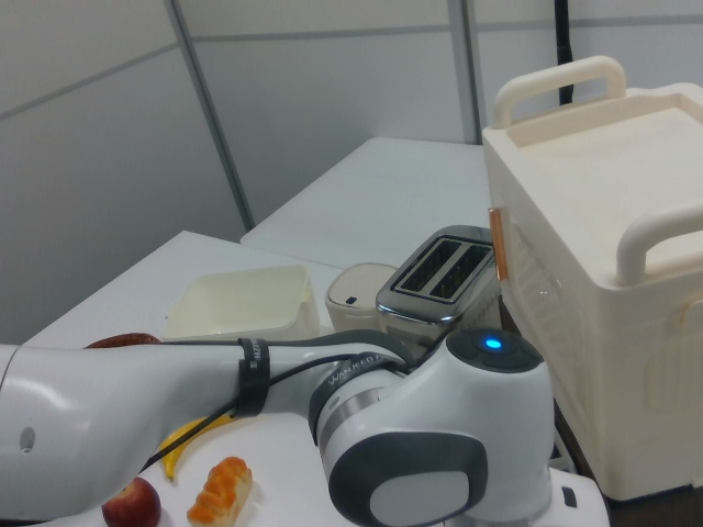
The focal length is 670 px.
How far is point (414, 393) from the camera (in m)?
0.472
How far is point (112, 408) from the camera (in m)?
0.418
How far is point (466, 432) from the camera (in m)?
0.464
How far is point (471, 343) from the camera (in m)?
0.484
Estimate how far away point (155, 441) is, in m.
0.467
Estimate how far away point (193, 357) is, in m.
0.511
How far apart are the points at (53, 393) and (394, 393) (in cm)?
22.6
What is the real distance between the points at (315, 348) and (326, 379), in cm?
3.5
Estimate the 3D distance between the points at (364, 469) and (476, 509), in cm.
10.9
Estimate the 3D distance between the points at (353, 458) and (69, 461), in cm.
18.0
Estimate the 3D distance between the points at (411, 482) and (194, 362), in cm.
18.5
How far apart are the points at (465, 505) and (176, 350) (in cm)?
24.0
